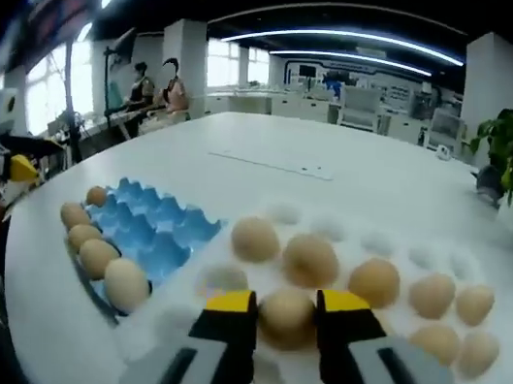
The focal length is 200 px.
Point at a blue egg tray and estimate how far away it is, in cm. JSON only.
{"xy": [153, 232], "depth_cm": 17.5}
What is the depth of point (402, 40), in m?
2.987
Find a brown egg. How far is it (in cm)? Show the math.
Location: (310, 261)
Edge pixels: (283, 260), (337, 260)
Span in the image = 337 − 283 = 54 px
Real span ≈ 4.1 cm
Depth = focal length × real span ÷ span in the image = 200 × 4.1 ÷ 54 = 15.2 cm
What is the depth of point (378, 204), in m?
0.303
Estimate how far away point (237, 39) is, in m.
4.656
